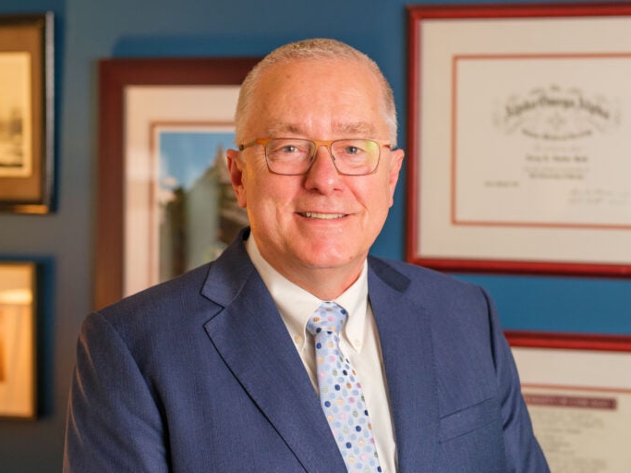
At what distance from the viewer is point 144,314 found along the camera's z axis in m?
1.51

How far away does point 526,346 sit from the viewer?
2246 mm

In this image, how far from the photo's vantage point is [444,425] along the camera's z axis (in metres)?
1.60

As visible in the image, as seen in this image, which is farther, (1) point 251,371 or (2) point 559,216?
(2) point 559,216

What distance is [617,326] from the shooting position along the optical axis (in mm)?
2219

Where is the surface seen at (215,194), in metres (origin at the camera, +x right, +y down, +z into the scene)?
(-0.29, -0.12, 2.39)

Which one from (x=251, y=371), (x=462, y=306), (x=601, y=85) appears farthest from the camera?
(x=601, y=85)

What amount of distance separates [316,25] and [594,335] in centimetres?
117

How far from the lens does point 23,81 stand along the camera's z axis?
2447 mm

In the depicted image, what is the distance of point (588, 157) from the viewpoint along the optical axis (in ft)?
7.26

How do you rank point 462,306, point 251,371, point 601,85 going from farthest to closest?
point 601,85, point 462,306, point 251,371

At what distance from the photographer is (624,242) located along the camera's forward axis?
2196mm

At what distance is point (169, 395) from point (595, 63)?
1.48 m

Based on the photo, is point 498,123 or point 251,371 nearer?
point 251,371

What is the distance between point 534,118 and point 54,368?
63.1 inches

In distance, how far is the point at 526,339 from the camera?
88.4 inches

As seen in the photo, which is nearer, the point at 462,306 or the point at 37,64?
the point at 462,306

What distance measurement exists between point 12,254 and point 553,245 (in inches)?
63.5

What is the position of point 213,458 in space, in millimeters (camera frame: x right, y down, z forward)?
(-177, 388, 1413)

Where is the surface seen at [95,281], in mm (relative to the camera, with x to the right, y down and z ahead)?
(-667, 136, 2451)

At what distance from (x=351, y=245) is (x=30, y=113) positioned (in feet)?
4.48

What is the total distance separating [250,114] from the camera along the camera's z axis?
1.55m

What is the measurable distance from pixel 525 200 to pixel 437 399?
32.7 inches
